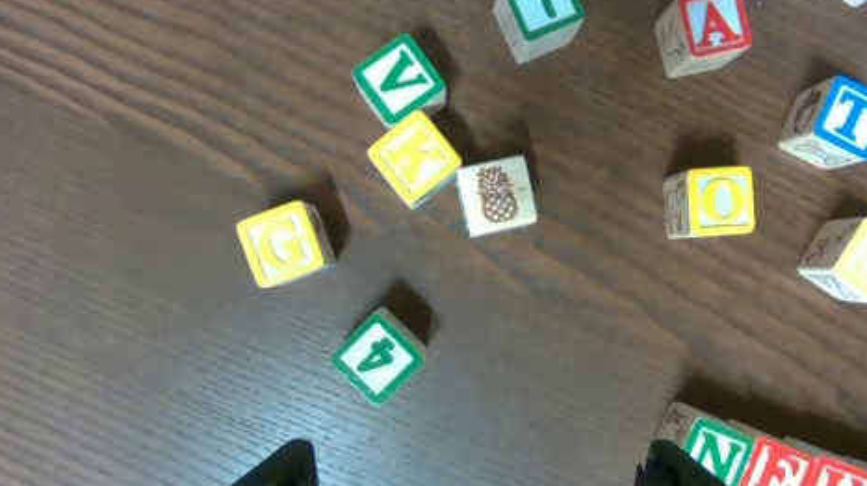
Ignore everything else; how wide is the yellow cube @ (418, 162)?
Roughly 0.030 meters.
Depth to the yellow cube @ (418, 162), please.
0.259 meters, roughly.
Quick one: depth of the red-edged cube @ (702, 28)?
Maybe 0.265 meters.
I want to know how far the yellow cube @ (418, 162) is from the pineapple drawing @ (496, 190).
They're about 0.035 meters apart.
